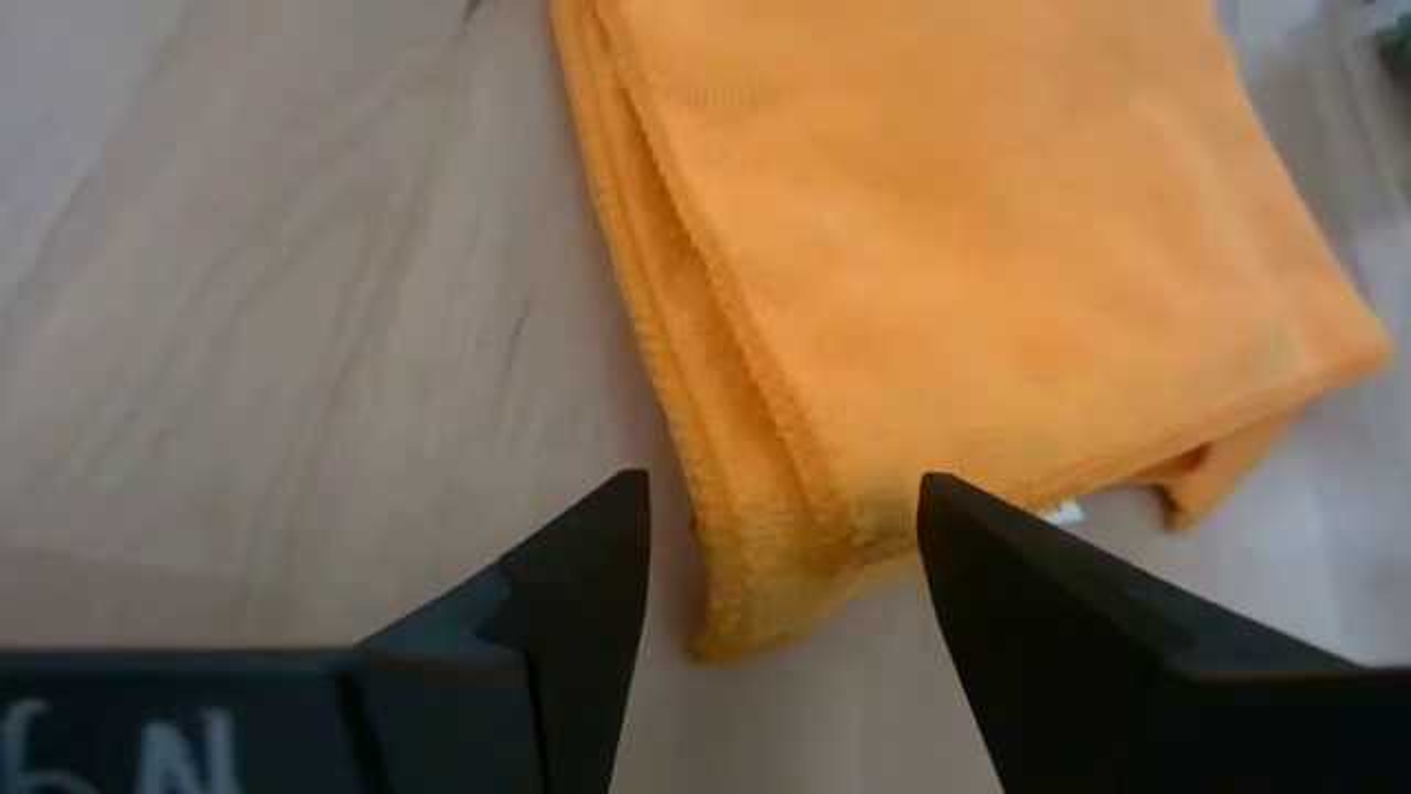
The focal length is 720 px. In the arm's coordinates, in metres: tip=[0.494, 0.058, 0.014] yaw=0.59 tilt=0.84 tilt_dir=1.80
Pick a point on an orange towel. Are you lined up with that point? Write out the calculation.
Orange towel: pixel (977, 267)
Where the gripper would land if lowered straight down: (775, 520)
Gap right in the picture ≈ 0.046 m
Gap up in the picture ≈ 0.056 m
Picture right, in the arm's axes = (cos(yaw), sin(yaw)) = (cos(0.59), sin(0.59)) = (0.831, 0.556)
Picture up, in the arm's axes = (-sin(yaw), cos(yaw)) = (-0.556, 0.831)
Move = gap right · picture right + gap up · picture up = 0.046 · (0.831, 0.556) + 0.056 · (-0.556, 0.831) = (0.007, 0.072) m
New position = tip + move = (0.494, 0.058) + (0.007, 0.072) = (0.501, 0.130) m
Length of the move = √(0.007² + 0.072²) = 0.072 m
Lined up (within 0.02 m)? 0.072 ≥ 0.02, so no
